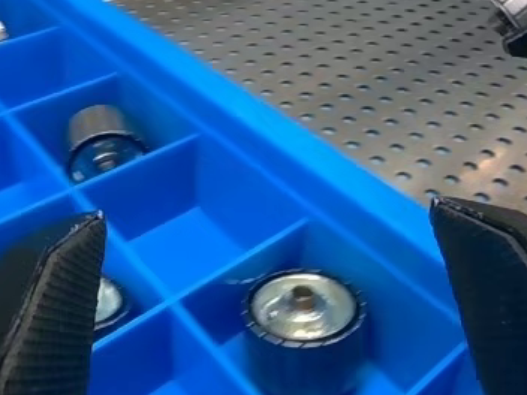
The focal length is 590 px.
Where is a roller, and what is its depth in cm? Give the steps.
Position in the image: (301, 311)
Edges: (246, 336), (363, 336)
Apparent size = 363 - 246 = 117 px
True size: about 3.1 cm
Distance = focal length * true size / apparent size = 590 * 3.1 / 117 = 15.6 cm
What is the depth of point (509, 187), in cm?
25.3
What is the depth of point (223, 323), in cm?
17.7
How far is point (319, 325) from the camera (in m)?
0.158
